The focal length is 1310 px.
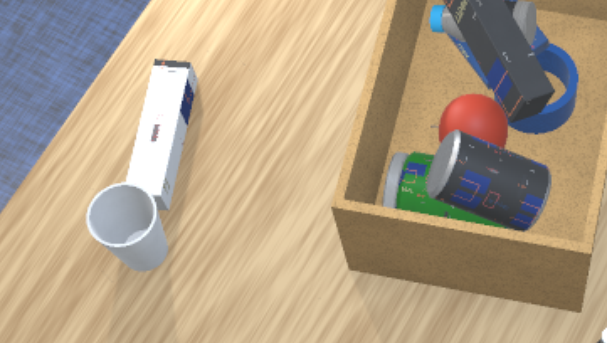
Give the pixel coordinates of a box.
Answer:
(491, 32)

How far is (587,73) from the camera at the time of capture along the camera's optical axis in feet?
4.977

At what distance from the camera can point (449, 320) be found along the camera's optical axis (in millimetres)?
1411

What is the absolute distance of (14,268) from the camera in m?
1.510

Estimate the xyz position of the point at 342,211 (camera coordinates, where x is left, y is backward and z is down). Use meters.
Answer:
(-0.038, -1.304, 0.039)

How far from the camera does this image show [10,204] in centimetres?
154.6

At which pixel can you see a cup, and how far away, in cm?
[126, 222], 148.4 cm

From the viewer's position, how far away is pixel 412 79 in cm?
154.4

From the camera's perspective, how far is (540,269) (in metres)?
1.311

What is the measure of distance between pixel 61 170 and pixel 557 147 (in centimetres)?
57.1

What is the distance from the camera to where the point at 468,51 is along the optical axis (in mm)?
1461

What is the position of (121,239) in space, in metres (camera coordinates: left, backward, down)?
(0.200, -1.492, 0.076)

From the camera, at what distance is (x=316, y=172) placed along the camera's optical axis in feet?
4.958

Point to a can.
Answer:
(488, 180)
